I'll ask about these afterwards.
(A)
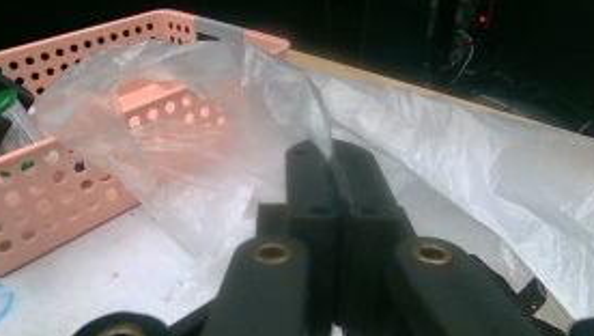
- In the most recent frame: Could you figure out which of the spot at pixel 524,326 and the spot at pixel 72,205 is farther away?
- The spot at pixel 72,205
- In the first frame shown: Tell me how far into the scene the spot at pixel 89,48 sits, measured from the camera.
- About 48.7 cm
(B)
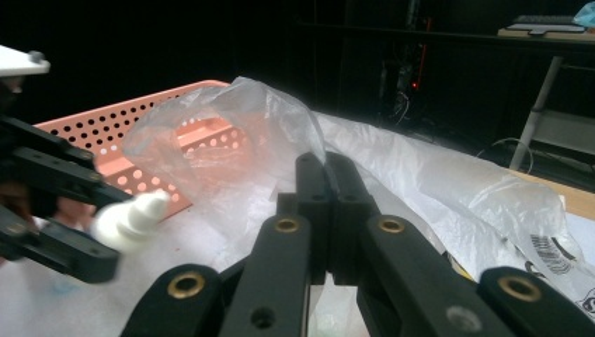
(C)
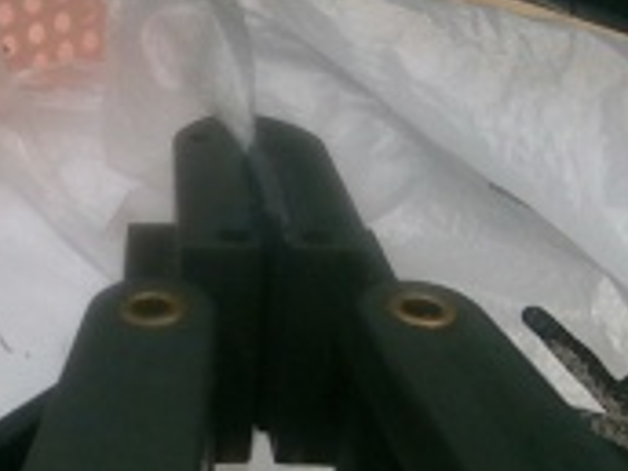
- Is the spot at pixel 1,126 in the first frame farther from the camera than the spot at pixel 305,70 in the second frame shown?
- No
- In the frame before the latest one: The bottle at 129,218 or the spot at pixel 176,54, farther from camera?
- The spot at pixel 176,54
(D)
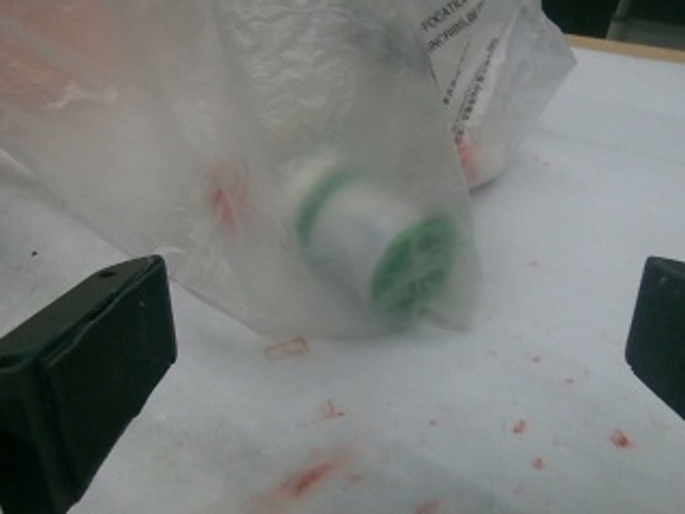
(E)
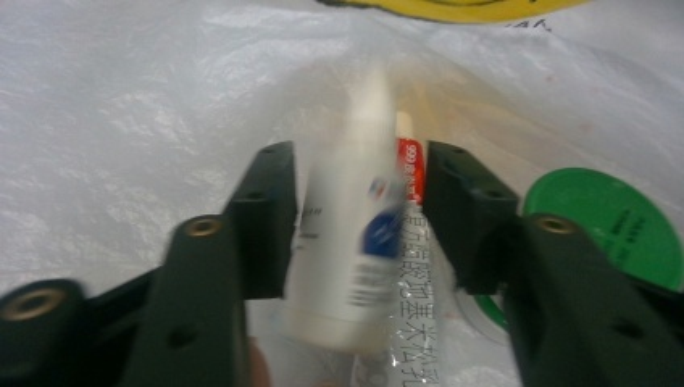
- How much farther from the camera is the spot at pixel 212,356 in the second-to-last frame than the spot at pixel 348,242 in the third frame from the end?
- 7.0 cm
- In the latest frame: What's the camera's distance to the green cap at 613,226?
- About 8.8 cm
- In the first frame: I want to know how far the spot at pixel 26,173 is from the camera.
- About 28.3 cm
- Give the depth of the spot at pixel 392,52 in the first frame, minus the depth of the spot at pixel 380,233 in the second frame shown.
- 160.1 cm
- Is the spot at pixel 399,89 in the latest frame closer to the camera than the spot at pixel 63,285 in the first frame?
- Yes
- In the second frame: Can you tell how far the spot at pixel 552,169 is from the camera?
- About 152.1 cm
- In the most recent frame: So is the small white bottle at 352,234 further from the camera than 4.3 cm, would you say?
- Yes
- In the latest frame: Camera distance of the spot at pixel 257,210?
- About 7.5 cm
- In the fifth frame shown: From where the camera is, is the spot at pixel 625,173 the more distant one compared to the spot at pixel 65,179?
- Yes
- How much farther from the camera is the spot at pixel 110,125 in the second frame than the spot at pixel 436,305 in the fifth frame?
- 31.7 cm
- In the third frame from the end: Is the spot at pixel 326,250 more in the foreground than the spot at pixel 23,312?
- Yes
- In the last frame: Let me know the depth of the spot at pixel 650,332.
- About 4.7 cm
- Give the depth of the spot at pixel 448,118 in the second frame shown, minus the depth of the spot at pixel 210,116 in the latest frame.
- 161.7 cm
